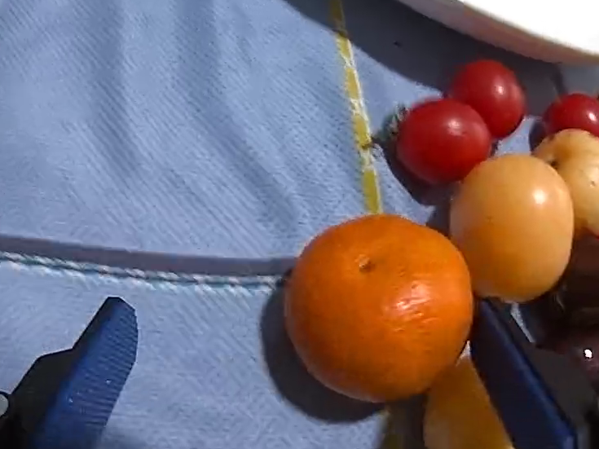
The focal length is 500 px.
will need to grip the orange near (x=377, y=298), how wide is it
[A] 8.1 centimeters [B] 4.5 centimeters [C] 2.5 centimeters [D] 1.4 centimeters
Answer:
B
